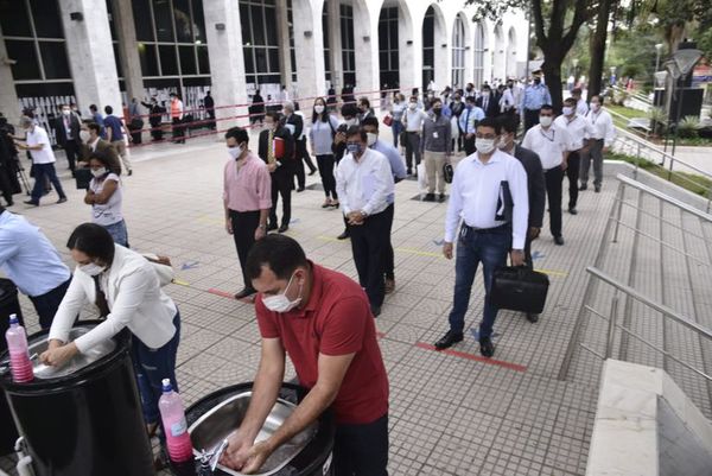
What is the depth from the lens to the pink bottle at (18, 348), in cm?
258.8
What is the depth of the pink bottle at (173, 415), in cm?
195.1
